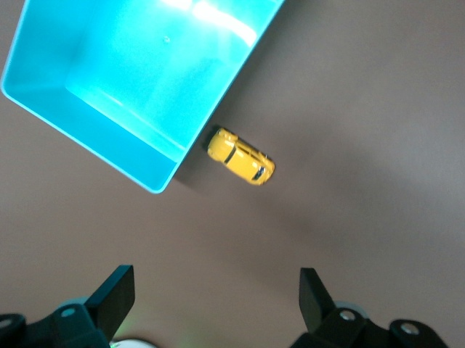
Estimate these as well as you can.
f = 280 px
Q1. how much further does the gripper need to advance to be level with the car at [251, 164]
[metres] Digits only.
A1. 0.256

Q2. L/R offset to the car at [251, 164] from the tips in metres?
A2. right: 0.034

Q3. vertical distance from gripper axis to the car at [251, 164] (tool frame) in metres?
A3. up: 0.058

